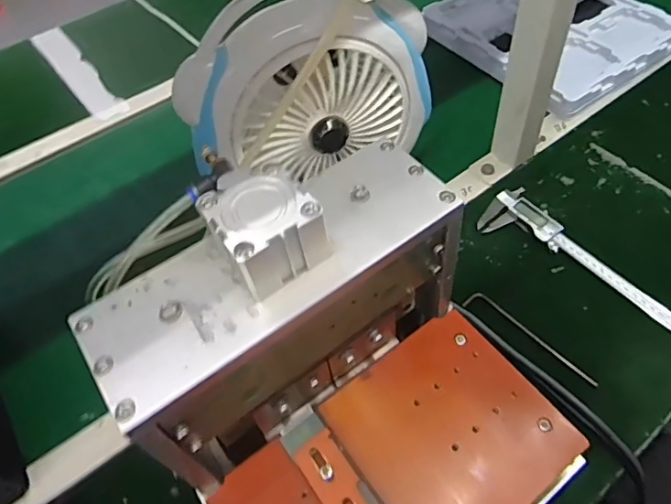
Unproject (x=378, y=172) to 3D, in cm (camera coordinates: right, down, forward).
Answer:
(2.8, -5.2, 34.2)

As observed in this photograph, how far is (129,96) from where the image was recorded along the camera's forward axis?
2.692 ft

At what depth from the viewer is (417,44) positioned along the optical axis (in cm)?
51.8

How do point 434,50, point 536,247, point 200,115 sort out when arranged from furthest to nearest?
point 434,50, point 536,247, point 200,115

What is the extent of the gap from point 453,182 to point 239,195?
1.360 feet

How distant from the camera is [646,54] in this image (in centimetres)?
71.1

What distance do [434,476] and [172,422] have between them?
0.177 meters

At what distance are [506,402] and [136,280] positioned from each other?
0.266 meters

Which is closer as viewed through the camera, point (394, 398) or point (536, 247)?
point (394, 398)

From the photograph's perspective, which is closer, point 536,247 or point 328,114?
point 328,114

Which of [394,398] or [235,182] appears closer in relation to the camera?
[235,182]

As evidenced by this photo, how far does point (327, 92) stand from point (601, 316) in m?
0.356

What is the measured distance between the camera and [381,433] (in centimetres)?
37.9

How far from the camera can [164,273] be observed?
317mm

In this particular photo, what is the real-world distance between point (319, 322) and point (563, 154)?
483 mm

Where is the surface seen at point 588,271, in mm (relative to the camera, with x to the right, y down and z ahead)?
(272, 21, 555)

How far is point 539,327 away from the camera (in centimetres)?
52.8

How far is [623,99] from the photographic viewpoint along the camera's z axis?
2.347ft

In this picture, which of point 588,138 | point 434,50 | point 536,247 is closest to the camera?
point 536,247

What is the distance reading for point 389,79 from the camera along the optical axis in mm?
511

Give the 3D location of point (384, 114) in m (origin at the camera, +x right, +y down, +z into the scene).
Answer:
(0.051, -0.142, 0.537)

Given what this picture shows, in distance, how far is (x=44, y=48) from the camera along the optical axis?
907mm

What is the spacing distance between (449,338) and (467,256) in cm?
19.2
